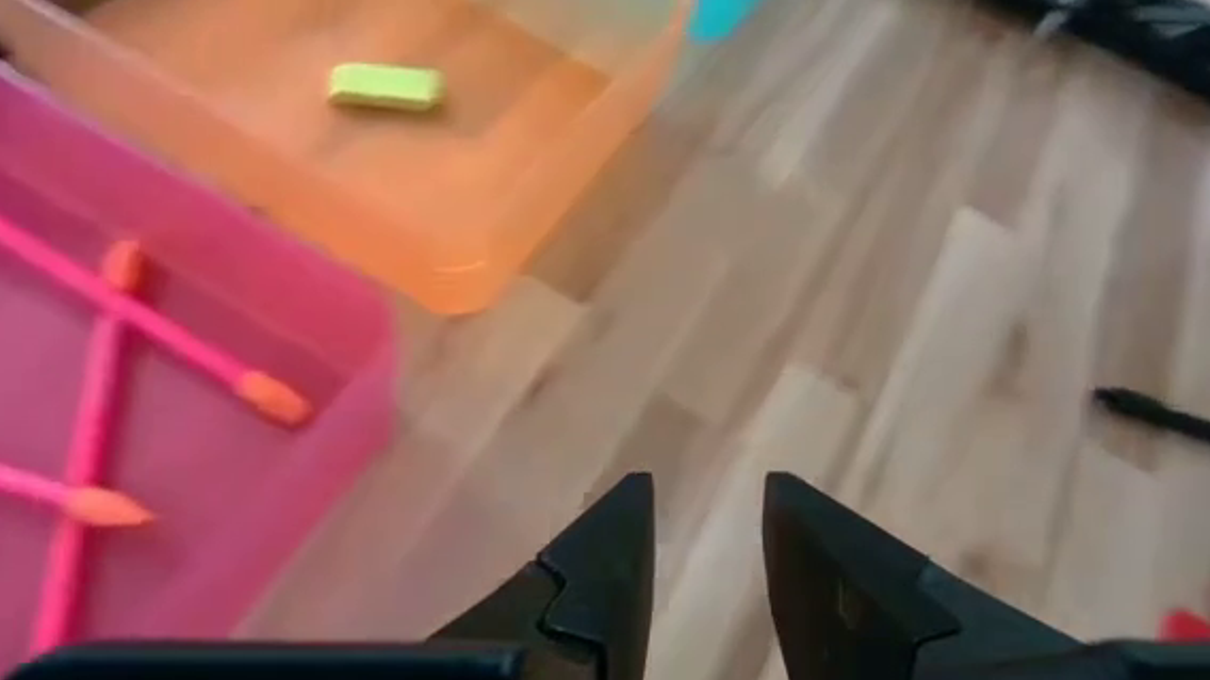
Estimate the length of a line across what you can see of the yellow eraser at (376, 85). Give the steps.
True span: about 5.0 cm
Edges: (331, 82), (442, 91)
Span in the image = sqrt((442 - 331)^2 + (91 - 82)^2) = 111 px
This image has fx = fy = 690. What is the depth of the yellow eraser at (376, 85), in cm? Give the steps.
Distance from the camera = focal length * true span / span in the image = 690 * 5.0 / 111 = 31.1 cm
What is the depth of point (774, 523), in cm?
9.8
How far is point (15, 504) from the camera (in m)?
0.228
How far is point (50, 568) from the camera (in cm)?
22.1
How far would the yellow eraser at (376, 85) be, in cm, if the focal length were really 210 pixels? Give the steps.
Distance from the camera = focal length * true span / span in the image = 210 * 5.0 / 111 = 9.5 cm
